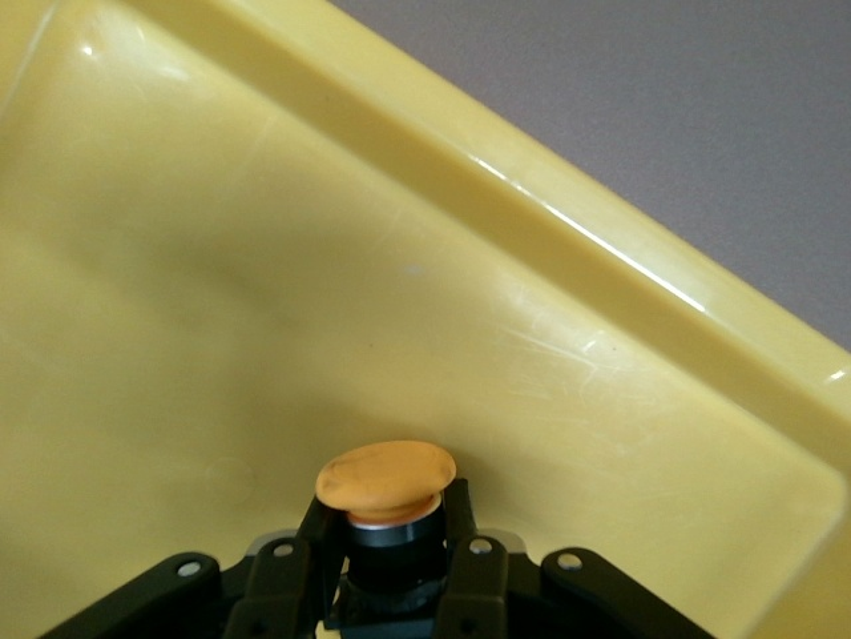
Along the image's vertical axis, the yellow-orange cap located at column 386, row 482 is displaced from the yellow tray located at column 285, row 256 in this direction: down.
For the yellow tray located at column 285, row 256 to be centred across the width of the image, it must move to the right.
